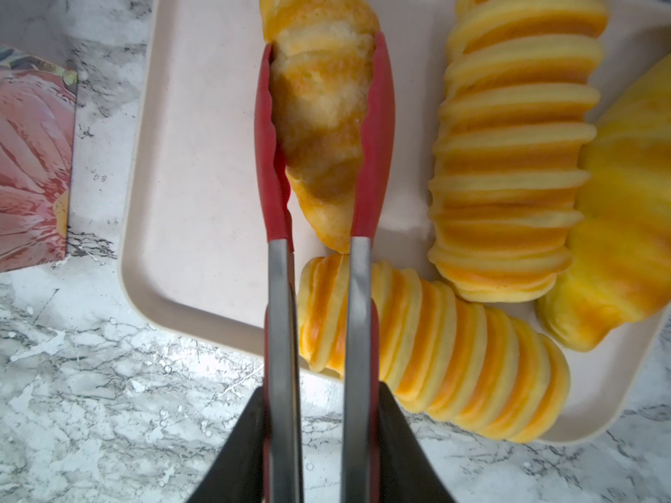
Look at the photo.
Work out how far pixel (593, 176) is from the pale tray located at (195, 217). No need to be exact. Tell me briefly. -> Estimated: 21 cm.
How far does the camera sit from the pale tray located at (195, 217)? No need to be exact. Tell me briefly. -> About 17 cm.
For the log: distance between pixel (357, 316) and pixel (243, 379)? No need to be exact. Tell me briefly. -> Roughly 14 cm.
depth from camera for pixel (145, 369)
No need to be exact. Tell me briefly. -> 19 cm from the camera.
